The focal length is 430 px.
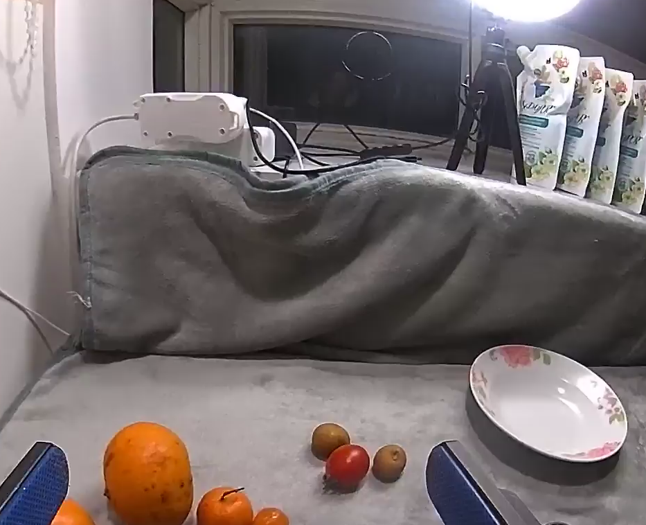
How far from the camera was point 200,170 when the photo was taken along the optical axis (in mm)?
395

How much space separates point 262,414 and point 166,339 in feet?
0.45

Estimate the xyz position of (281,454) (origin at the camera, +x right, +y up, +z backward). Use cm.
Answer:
(-2.9, -14.9, -30.7)

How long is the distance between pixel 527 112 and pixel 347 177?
15.42 inches

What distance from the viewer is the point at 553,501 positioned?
0.27 meters

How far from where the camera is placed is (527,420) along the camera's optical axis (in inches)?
14.18

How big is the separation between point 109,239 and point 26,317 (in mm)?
120

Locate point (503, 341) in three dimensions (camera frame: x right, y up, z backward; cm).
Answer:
(21.0, -8.3, -45.4)

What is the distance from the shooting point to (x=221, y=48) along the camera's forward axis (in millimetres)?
1024

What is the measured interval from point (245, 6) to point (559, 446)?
114.1 centimetres

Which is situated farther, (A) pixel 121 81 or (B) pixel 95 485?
(A) pixel 121 81

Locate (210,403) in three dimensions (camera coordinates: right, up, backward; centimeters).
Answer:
(-9.8, -12.5, -35.5)

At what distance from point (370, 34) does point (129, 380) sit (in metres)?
1.08

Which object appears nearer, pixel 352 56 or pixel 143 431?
pixel 143 431

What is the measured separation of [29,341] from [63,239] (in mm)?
125

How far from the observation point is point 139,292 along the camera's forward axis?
39.6 cm

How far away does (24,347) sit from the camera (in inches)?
13.58

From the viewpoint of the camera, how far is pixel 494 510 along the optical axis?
0.242 ft

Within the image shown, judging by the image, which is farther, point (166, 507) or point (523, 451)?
point (523, 451)

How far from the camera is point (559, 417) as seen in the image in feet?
1.20

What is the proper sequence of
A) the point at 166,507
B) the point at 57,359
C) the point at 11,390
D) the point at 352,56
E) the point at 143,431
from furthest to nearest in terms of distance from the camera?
1. the point at 352,56
2. the point at 57,359
3. the point at 11,390
4. the point at 143,431
5. the point at 166,507

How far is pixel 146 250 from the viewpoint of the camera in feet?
1.31

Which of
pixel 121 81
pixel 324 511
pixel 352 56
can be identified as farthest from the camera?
pixel 352 56
